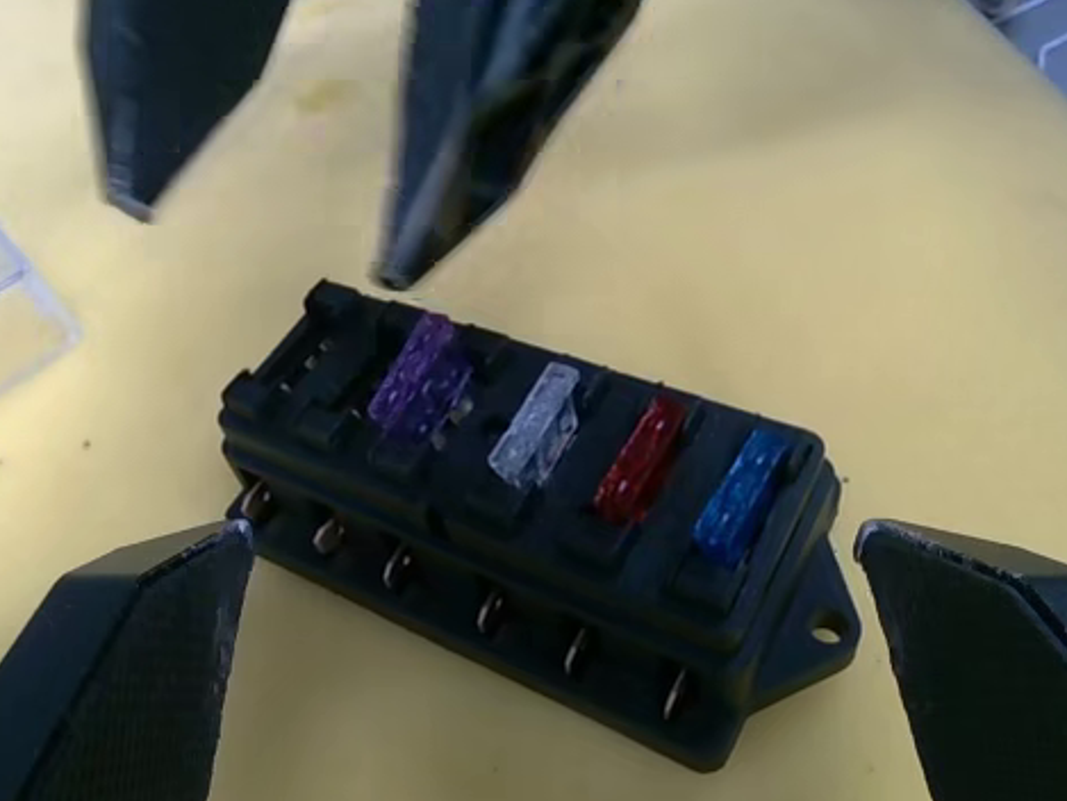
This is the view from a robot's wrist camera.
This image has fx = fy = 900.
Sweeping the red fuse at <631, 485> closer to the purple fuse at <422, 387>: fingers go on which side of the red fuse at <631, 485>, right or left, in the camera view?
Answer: right
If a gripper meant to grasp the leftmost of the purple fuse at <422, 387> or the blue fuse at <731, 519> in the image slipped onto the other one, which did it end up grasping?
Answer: the blue fuse
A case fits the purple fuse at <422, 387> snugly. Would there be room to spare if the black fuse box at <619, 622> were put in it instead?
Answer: no
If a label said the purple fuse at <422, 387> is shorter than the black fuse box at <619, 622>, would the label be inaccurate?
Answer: no
